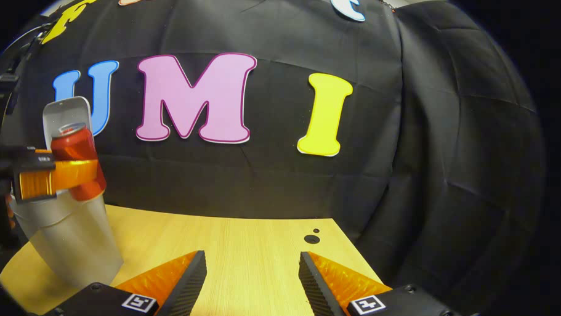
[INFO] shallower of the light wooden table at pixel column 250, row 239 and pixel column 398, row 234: light wooden table at pixel column 250, row 239
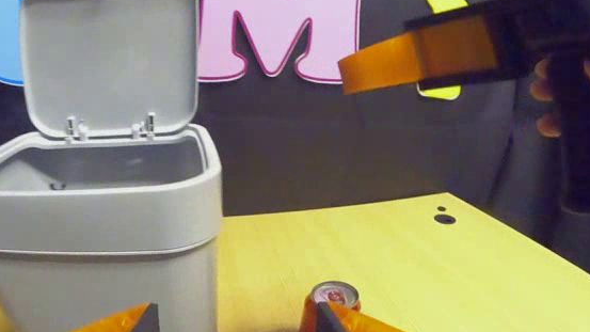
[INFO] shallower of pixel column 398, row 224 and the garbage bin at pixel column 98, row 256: garbage bin at pixel column 98, row 256
